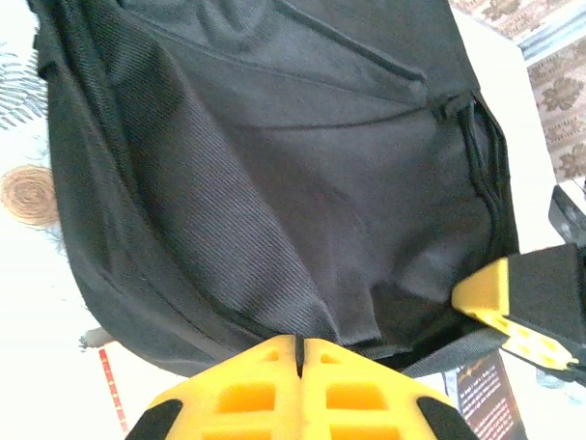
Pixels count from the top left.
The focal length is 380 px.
Query: Determine whether the point at (555,426) is located at a distance greater than 41 inches from the camera.
Options: No | Yes
Result: No
Query: How much distance separates the camera from the point at (205,213)?
Options: 5.2 inches | 3.5 inches
Result: 5.2 inches
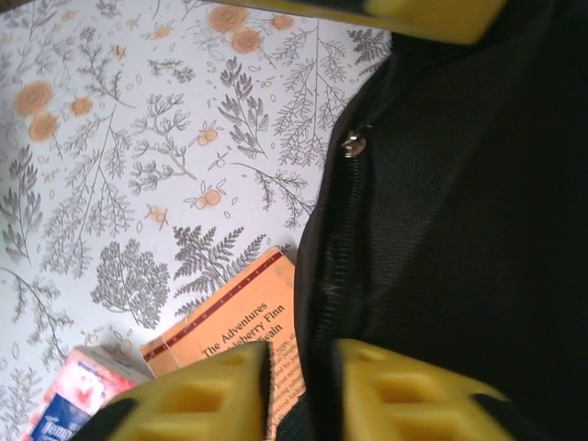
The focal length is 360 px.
Query: Determine whether the point at (246,172) is located at a distance greater than 5 inches from the camera.
Options: Yes | No
Result: Yes
Query: How much distance separates the camera from the point at (229,196)?
Options: 5.5 inches | 21.7 inches | 10.9 inches | 43.3 inches
Result: 10.9 inches
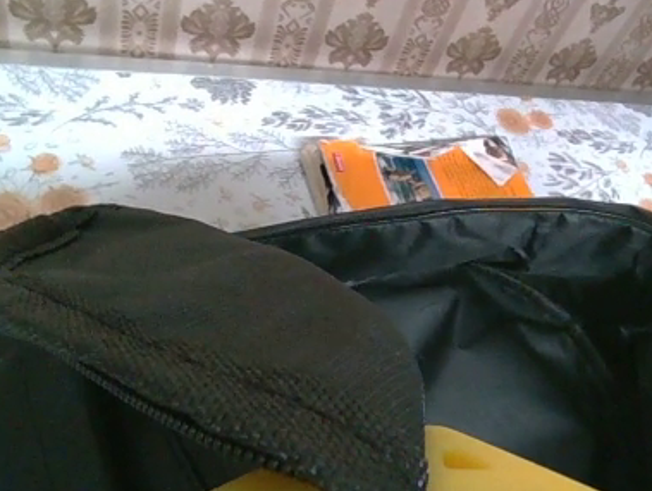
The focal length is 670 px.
Query: Determine whether the point at (398,136) is located at a distance greater than 60 inches from the camera.
Options: No | Yes
Result: No
Query: How much distance separates the camera from the point at (606,97)?
Options: 18.9 inches | 11.2 inches | 31.9 inches
Result: 31.9 inches
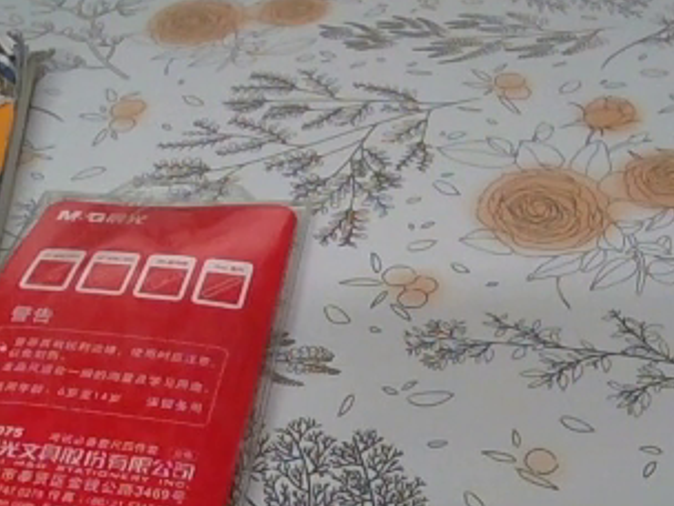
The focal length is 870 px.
Query: Determine whether the point at (375,476) is located at a distance greater than 6 inches from the camera.
Options: Yes | No
Result: Yes
Query: How much distance separates the camera from the point at (621,407)?
Options: 4.4 inches | 8.3 inches
Result: 8.3 inches
